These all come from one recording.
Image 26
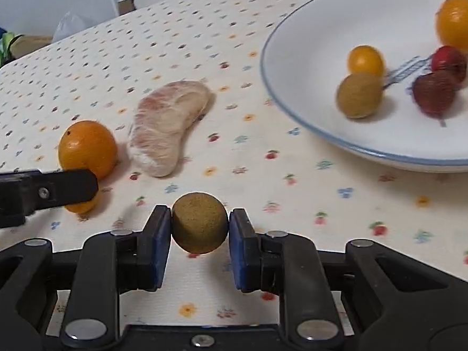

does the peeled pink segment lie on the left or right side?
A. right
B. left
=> B
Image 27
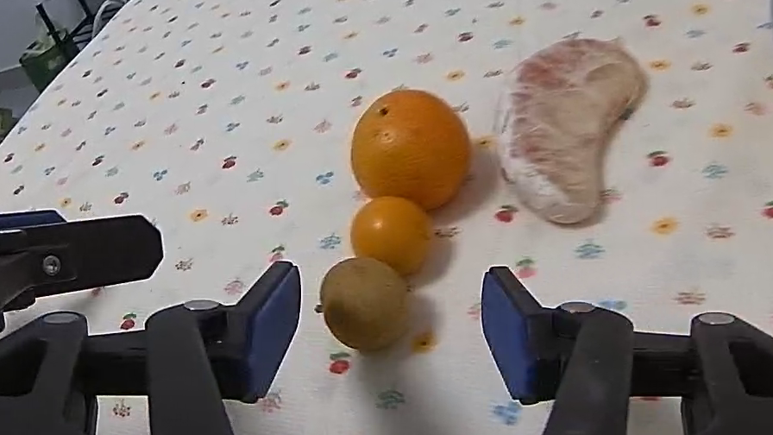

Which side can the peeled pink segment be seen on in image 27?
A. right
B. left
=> A
